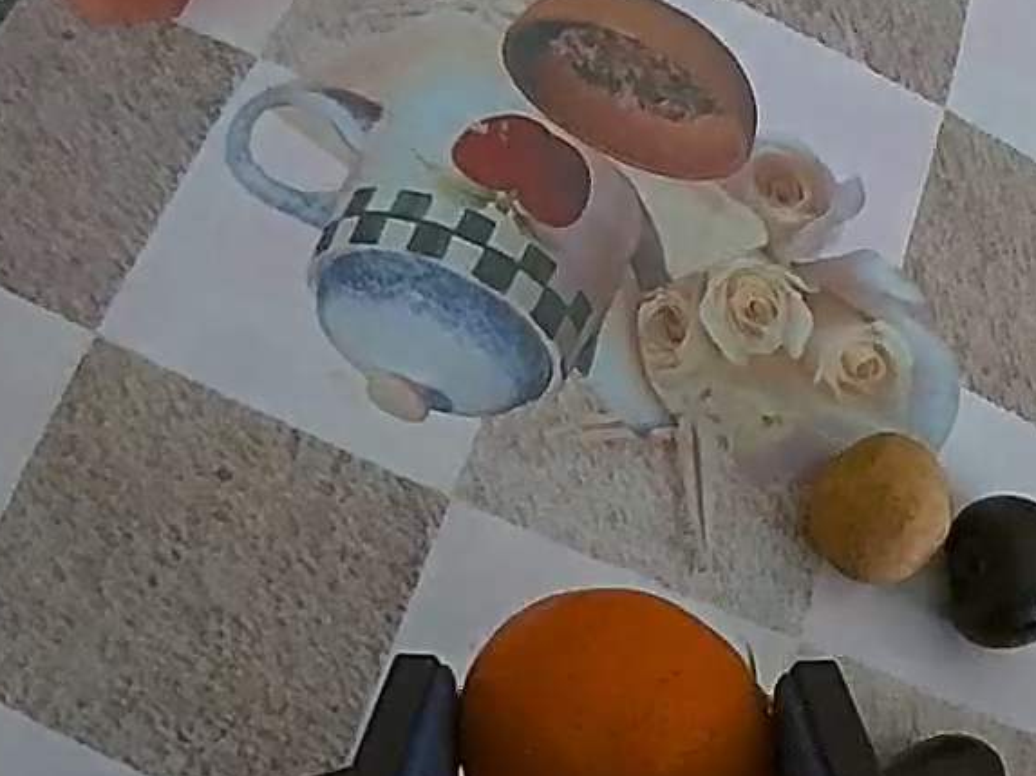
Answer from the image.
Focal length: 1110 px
> Which direction, right or left from the camera's perspective, does the orange located at (617, 733) travel if someone pushes it directly toward the brown fruit located at (877, 505)?
Right.
> Is the strip of image to the left of the brown fruit located at (877, 505) wider than the strip to its right?
Yes.
